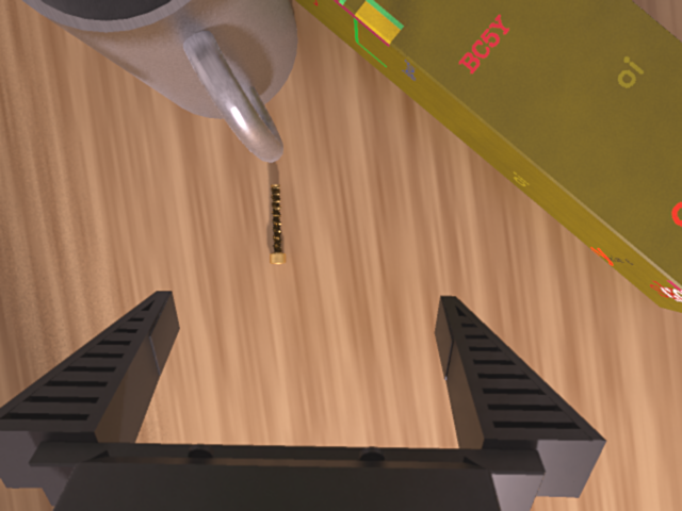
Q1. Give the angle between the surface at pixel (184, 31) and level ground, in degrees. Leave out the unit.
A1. 90

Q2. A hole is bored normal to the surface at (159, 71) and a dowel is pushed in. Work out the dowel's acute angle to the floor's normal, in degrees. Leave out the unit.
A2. 90

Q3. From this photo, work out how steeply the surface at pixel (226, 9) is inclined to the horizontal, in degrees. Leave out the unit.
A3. 90

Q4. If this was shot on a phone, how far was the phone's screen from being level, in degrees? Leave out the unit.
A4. 4

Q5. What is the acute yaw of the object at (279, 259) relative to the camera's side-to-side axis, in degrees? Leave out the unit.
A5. 88

